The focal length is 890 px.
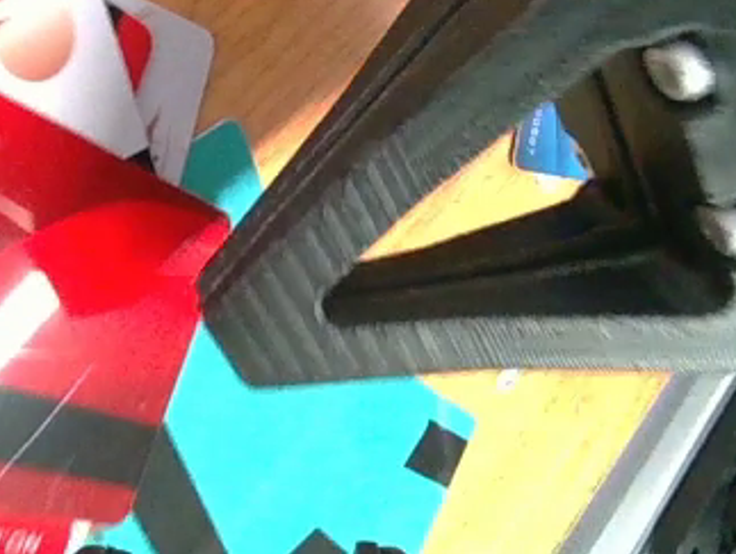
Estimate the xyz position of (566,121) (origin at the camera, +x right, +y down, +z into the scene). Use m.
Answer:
(0.029, -0.023, 0.138)

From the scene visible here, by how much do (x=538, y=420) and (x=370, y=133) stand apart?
158 mm

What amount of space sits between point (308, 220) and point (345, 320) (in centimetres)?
1.7

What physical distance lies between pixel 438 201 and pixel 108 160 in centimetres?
8.5

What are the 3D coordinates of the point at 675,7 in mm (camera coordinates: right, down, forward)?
(29, -26, 92)

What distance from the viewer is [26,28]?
11.2 cm

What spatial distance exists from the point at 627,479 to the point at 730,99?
0.223 m

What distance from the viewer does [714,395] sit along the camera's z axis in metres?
0.335

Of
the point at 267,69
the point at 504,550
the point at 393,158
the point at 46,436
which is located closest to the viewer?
the point at 393,158

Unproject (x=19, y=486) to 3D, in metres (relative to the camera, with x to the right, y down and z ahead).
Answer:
(-0.050, 0.030, 0.123)

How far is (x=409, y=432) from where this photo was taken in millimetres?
201

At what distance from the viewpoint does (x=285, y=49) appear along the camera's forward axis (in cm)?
15.0

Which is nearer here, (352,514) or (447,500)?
(352,514)

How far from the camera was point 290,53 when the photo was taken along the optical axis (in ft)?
0.497

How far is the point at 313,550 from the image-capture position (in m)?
0.184

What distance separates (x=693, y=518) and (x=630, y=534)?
2.6 centimetres

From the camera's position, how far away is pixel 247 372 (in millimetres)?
118

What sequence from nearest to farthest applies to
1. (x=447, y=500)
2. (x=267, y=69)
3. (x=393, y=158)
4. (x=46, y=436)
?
(x=393, y=158) < (x=46, y=436) < (x=267, y=69) < (x=447, y=500)

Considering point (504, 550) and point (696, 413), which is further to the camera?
point (696, 413)

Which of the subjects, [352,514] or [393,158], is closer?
[393,158]

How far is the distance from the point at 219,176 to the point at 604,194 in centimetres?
5.9

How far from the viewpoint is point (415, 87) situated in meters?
0.104

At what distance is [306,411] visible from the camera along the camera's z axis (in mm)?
173
